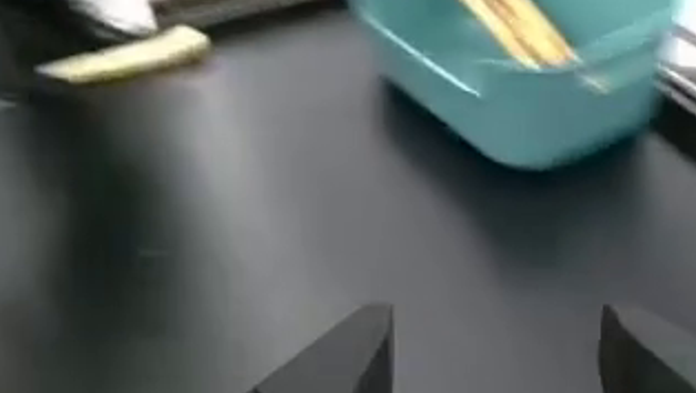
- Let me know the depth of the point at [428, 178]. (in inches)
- About 17.0 inches.
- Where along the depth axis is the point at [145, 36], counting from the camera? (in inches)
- About 22.7 inches.
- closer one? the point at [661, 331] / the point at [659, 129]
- The point at [661, 331].
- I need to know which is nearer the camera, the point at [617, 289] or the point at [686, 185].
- The point at [617, 289].
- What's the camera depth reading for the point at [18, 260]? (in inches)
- About 16.5 inches.
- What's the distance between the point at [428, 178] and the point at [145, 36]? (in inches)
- About 10.8 inches.
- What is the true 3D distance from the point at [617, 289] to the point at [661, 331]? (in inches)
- About 10.8 inches.
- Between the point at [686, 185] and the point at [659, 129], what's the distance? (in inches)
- About 2.1 inches.
